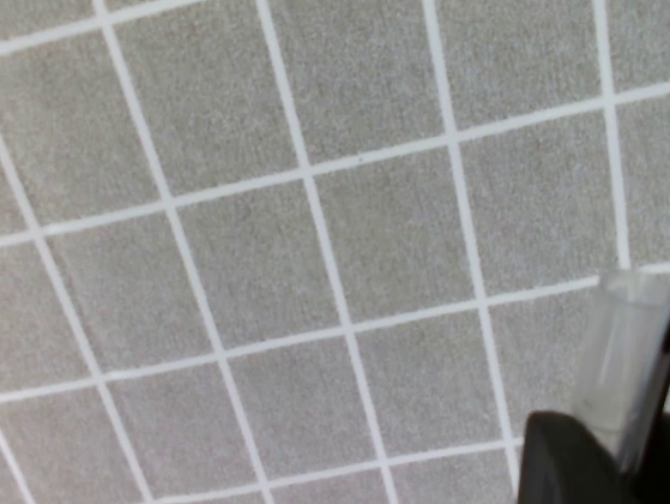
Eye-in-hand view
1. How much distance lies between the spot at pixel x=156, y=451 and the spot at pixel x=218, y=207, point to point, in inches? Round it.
3 inches
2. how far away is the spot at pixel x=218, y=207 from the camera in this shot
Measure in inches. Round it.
7 inches
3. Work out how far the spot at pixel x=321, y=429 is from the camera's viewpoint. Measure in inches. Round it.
8 inches
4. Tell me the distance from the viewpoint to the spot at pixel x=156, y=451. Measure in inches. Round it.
9 inches
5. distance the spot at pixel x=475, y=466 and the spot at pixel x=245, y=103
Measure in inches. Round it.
5 inches
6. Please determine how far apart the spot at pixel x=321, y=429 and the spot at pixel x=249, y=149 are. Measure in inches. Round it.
3 inches
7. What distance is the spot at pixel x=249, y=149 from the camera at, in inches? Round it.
7 inches
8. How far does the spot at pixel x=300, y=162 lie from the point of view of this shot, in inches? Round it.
7 inches
